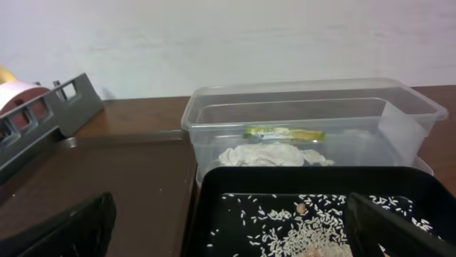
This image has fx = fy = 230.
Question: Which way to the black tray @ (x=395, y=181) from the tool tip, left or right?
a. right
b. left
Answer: a. right

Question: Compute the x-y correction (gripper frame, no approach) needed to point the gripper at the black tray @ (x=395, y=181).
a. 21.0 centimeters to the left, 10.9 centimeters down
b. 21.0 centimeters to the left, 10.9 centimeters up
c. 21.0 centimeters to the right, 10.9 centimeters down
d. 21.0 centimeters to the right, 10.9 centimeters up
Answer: c. 21.0 centimeters to the right, 10.9 centimeters down

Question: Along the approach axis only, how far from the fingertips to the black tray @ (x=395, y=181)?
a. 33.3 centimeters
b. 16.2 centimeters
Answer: b. 16.2 centimeters

